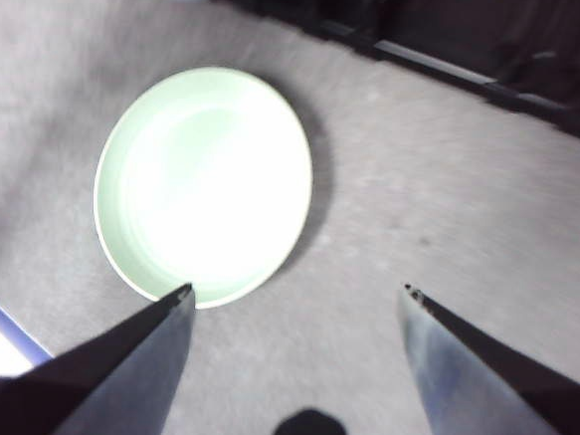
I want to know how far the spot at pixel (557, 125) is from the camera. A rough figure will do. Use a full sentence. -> From the look of it, the spot at pixel (557, 125) is 306 mm from the camera.
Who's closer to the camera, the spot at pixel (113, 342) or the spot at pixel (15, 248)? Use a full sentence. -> Of the spot at pixel (113, 342) and the spot at pixel (15, 248), the one in front from the camera's view is the spot at pixel (113, 342).
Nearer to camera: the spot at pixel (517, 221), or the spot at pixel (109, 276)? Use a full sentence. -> In the depth comparison of the spot at pixel (517, 221) and the spot at pixel (109, 276), the closer one is the spot at pixel (517, 221).
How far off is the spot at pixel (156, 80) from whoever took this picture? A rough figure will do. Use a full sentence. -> The range from the camera to the spot at pixel (156, 80) is 431 mm.
